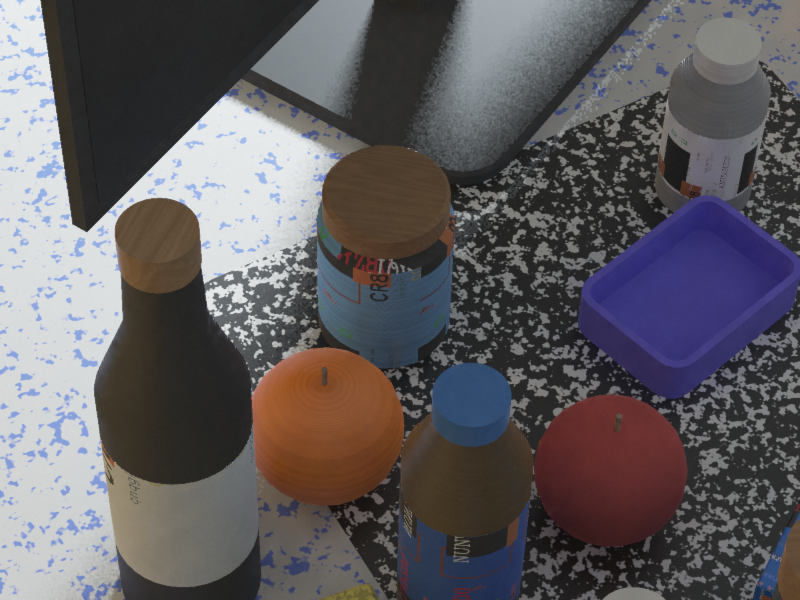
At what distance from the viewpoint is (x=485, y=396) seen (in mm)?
891

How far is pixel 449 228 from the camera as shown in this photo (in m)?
1.032

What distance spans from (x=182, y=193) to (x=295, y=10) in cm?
12.7

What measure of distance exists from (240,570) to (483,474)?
12.8 cm

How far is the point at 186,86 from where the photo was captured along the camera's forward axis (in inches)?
39.61

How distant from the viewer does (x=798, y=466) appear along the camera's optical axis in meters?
1.050

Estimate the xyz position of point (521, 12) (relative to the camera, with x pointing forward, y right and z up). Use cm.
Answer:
(120.9, 6.2, 14.7)

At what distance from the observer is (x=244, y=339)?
108.9cm

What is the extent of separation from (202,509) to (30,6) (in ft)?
1.306

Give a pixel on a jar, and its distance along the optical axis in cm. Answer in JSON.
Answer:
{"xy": [385, 255], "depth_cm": 101.2}

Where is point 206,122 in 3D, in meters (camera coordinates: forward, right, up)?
(1.172, -0.096, 0.088)

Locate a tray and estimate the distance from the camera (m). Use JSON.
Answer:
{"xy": [688, 296], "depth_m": 1.105}

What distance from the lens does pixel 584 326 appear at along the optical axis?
1089mm

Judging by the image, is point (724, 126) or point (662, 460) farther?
point (724, 126)

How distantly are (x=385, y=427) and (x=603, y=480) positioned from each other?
0.312 ft

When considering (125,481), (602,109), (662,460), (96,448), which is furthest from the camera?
(602,109)

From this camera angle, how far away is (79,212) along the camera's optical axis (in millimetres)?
984

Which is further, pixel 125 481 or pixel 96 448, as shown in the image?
pixel 96 448

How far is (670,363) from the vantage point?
105.5 cm
